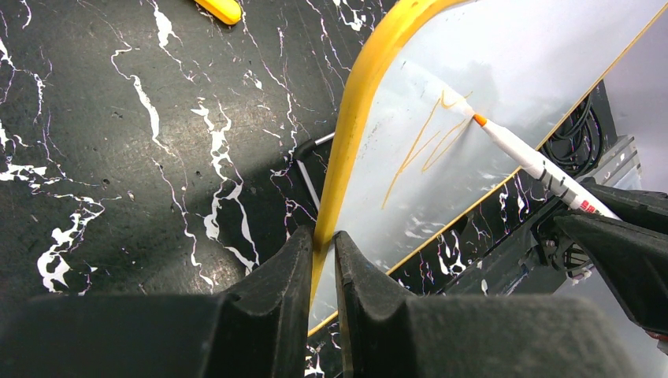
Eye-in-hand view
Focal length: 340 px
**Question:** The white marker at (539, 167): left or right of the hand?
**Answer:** right

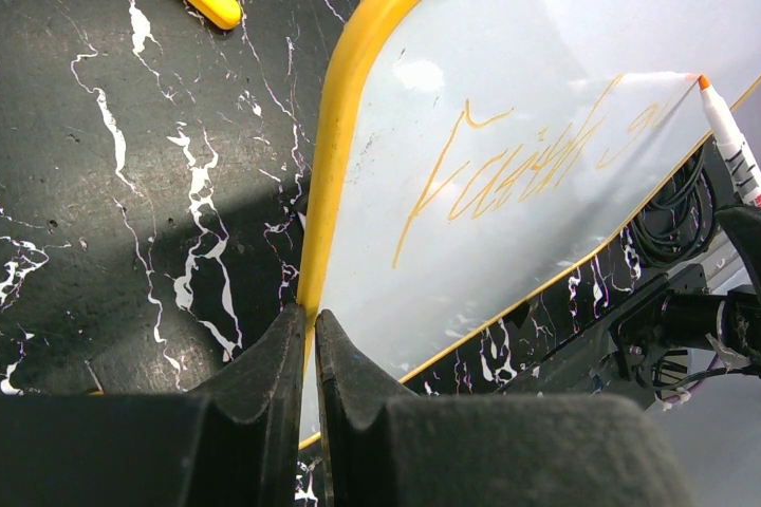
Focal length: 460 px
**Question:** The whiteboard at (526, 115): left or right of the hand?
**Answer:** right

